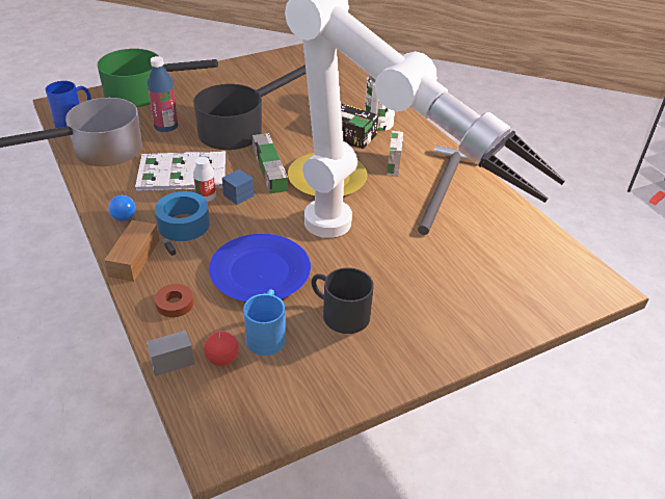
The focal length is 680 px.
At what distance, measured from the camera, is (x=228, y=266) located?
4.457 ft

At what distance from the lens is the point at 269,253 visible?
1.398 m

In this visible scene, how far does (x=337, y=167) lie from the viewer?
134.3cm

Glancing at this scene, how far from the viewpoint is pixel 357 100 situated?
1902 millimetres

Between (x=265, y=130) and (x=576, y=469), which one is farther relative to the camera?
(x=576, y=469)

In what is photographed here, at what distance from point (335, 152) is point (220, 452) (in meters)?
0.608

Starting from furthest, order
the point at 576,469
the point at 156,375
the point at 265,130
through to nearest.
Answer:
the point at 576,469, the point at 265,130, the point at 156,375

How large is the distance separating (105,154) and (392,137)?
683 millimetres

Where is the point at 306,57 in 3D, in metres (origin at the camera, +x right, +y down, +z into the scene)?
(-0.048, -0.348, 1.235)

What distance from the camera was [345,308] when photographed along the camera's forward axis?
3.942ft

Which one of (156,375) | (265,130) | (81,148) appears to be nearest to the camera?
(156,375)

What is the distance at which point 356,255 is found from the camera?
1.410 meters

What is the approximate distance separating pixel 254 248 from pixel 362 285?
264 millimetres

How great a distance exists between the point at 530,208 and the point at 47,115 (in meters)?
1.259

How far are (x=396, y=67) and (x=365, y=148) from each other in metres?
0.555

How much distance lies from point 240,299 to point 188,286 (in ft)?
0.390

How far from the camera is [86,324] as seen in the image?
229.7cm

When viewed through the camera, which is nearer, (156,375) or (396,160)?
(156,375)

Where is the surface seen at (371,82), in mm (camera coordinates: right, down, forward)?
(96, -415, 1699)

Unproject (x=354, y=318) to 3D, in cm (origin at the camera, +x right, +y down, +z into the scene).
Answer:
(4.0, 12.3, 122.1)

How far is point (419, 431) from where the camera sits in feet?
6.678

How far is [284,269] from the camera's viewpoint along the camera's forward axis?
4.469ft

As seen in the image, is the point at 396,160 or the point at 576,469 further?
the point at 576,469
